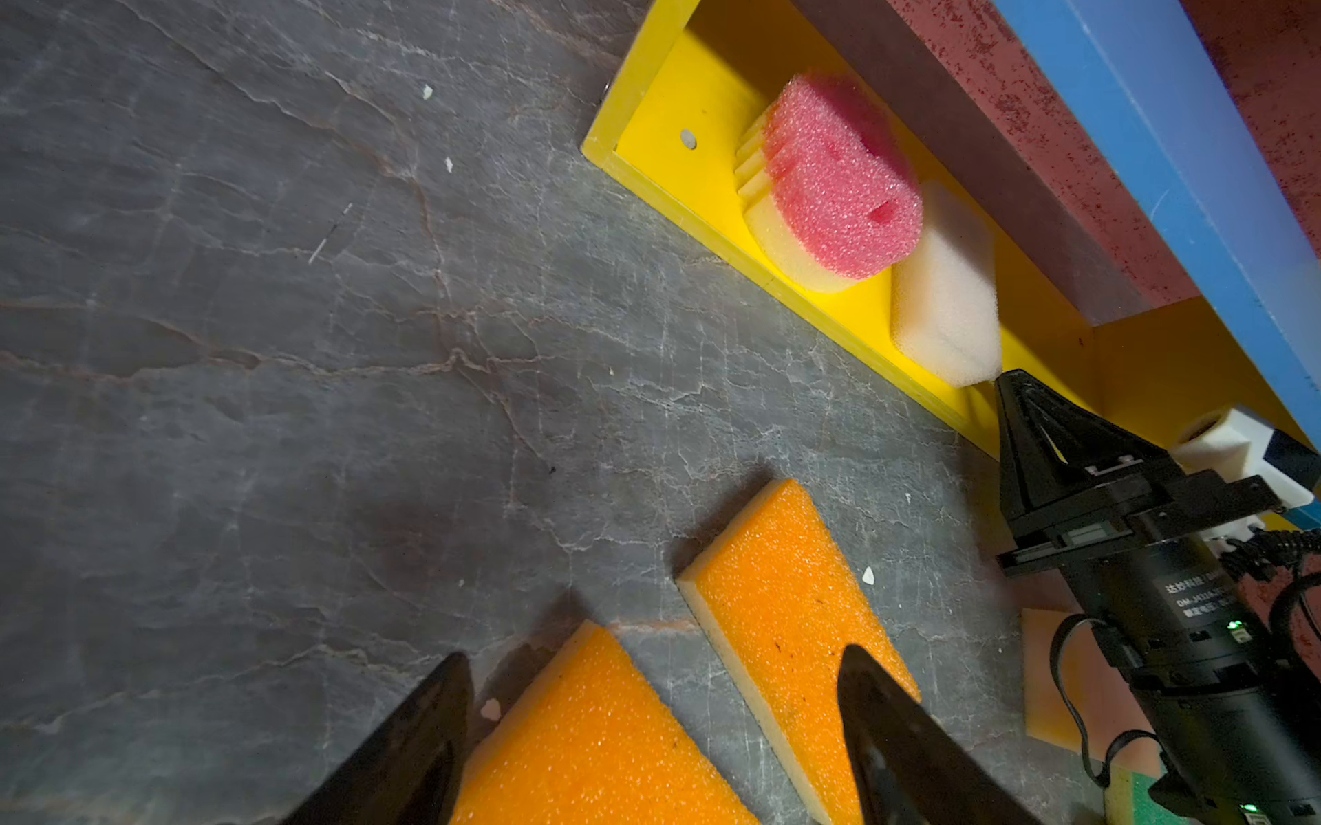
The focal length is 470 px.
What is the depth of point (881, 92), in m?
0.372
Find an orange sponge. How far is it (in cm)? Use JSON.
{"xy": [772, 594], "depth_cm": 18.7}
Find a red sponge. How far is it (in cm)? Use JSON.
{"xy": [828, 184], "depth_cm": 21.3}
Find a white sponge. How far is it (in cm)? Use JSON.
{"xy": [942, 311], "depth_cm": 26.6}
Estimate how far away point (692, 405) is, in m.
0.212
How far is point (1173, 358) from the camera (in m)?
0.397
